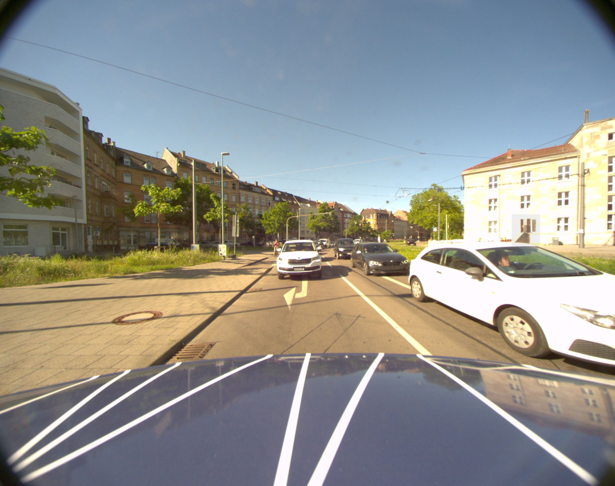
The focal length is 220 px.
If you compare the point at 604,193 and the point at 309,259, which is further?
the point at 604,193

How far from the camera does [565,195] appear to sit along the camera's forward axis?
30.6m

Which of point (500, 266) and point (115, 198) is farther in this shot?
point (115, 198)

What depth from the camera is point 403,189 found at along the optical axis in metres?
21.2

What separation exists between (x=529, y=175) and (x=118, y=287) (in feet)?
161

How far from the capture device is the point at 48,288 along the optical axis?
7.09m

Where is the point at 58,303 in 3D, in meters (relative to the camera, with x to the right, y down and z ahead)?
(-6.34, 1.47, 5.46)

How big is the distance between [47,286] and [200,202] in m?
28.6

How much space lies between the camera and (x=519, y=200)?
32288 millimetres

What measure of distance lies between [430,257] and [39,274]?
1283cm

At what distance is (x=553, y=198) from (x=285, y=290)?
139ft

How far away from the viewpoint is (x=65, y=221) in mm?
24572

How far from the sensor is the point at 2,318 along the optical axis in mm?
4480

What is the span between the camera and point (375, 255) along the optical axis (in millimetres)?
9666

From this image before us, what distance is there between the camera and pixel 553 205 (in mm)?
30213

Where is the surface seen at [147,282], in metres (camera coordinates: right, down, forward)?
(-6.22, 1.42, 8.32)

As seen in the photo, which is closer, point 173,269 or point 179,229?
point 173,269

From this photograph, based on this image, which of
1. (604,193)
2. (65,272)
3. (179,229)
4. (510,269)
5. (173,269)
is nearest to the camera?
(510,269)

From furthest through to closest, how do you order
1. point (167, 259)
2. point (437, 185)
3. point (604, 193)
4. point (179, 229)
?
point (437, 185)
point (179, 229)
point (604, 193)
point (167, 259)

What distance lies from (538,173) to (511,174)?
9.44ft

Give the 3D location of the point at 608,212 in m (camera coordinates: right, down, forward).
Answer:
(36.74, -3.99, 26.47)

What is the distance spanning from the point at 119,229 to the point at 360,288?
4918 cm

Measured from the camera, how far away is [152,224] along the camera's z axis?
4394 cm
